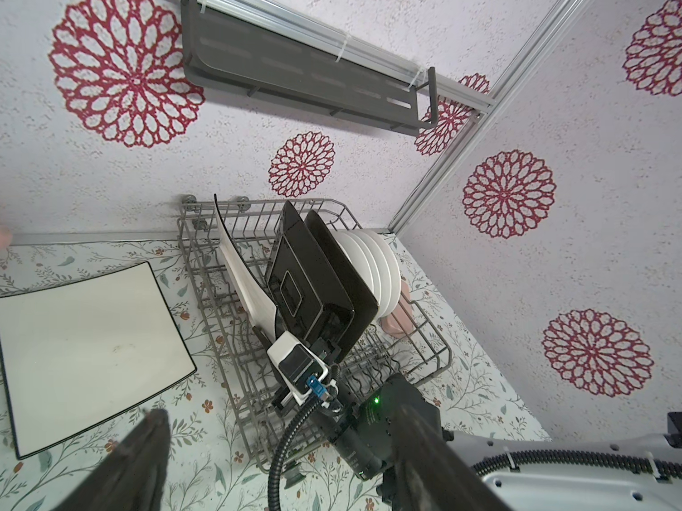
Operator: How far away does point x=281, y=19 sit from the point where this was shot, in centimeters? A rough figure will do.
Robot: 43 cm
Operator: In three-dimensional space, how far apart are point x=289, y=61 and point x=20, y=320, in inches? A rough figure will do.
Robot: 21 in
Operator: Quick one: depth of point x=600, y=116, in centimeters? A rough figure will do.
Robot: 74 cm
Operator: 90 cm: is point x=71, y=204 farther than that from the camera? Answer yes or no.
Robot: No
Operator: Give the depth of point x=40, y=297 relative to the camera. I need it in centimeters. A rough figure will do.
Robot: 38 cm
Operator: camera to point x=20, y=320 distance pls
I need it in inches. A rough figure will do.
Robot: 14 in
